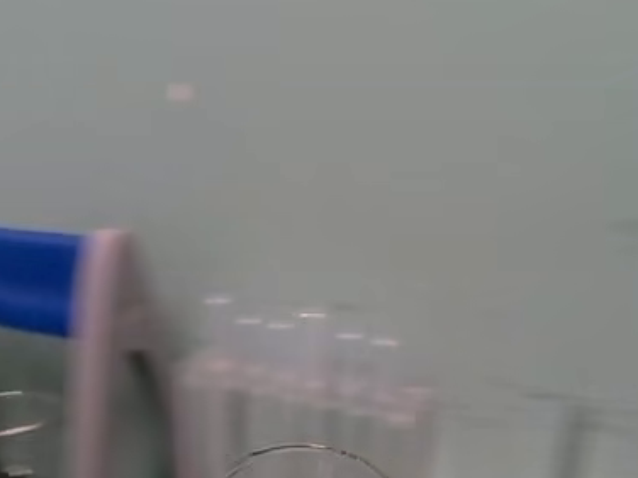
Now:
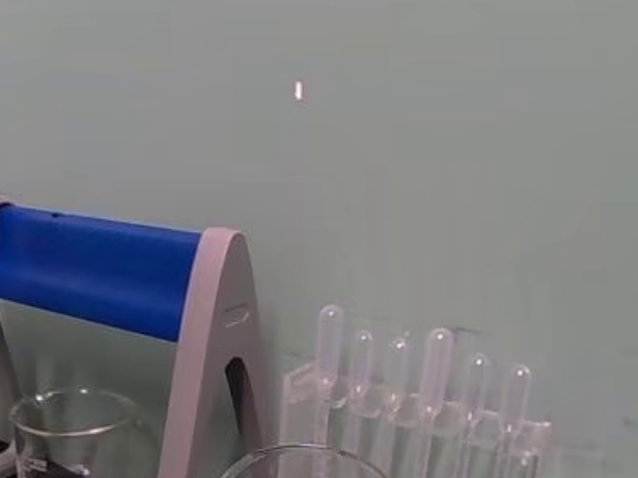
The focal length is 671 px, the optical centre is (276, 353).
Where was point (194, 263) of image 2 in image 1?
[84, 264]
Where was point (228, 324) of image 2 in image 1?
[123, 319]
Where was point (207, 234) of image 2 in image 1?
[96, 236]
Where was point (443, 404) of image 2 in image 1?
[332, 378]
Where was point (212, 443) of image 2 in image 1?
[136, 432]
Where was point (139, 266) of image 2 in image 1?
[37, 271]
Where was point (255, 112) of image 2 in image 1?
[140, 116]
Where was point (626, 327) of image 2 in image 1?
[484, 296]
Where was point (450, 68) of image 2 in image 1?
[308, 65]
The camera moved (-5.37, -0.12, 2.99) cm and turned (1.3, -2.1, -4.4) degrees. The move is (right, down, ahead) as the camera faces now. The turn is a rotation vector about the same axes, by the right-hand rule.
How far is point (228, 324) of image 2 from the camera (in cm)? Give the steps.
In image 1: (123, 319)
Lens distortion: small
With the camera's turn undone = (123, 319) rotated by (-1.3, 2.1, 4.4) degrees = (151, 324)
Shift in x = 151 − 228 = -77 px
Pixels from centre = 151 − 276 = -125 px
Depth = (focal length × move right − pixels from centre × move ahead) / shift = (671 × (-5.37) − (-125) × 2.99) / (-77) = (-3603.27 − (-373.75)) / (-77) = -3229.52 / (-77) = 41.9 cm
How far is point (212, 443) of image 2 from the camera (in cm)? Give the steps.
In image 1: (136, 432)
Lens distortion: small
With the camera's turn undone = (136, 432) rotated by (-1.3, 2.1, 4.4) degrees = (155, 437)
Shift in x = 155 − 212 = -57 px
Pixels from centre = 155 − 276 = -121 px
Depth = (focal length × move right − pixels from centre × move ahead) / shift = (671 × (-5.37) − (-121) × 2.99) / (-57) = (-3603.27 − (-361.79)) / (-57) = -3241.48 / (-57) = 56.9 cm
